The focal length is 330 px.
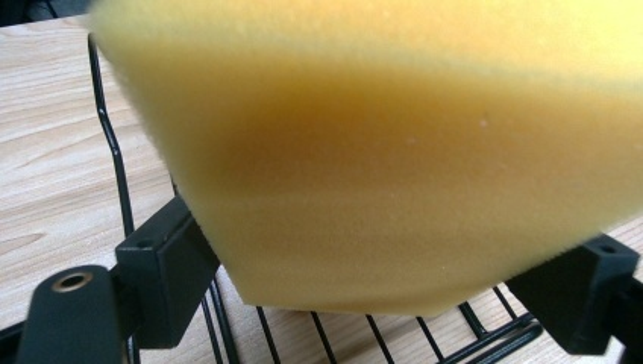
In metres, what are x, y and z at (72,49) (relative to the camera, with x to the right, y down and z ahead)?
(-0.175, -0.093, 0.229)

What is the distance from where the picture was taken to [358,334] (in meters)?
0.149

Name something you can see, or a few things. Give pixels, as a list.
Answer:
- sponge (395,152)

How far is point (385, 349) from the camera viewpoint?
0.146 m

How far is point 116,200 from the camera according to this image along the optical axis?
0.568ft

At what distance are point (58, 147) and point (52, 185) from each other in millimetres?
26

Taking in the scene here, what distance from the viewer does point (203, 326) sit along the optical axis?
0.145m

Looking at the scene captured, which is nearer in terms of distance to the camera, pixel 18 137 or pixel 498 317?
pixel 498 317

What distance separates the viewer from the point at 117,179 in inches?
7.08

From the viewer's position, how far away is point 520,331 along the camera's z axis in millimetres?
153

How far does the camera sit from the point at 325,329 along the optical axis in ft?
0.488

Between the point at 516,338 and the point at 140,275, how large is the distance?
0.534 feet

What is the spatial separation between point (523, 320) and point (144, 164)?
8.37 inches

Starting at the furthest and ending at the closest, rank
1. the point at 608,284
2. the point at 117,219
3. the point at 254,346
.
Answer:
the point at 117,219, the point at 254,346, the point at 608,284

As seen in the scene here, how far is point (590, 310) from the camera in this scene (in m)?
0.068

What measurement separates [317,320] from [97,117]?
0.582ft

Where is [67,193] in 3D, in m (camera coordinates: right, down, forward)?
(-0.135, 0.006, 0.173)

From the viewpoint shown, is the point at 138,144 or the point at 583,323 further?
the point at 138,144
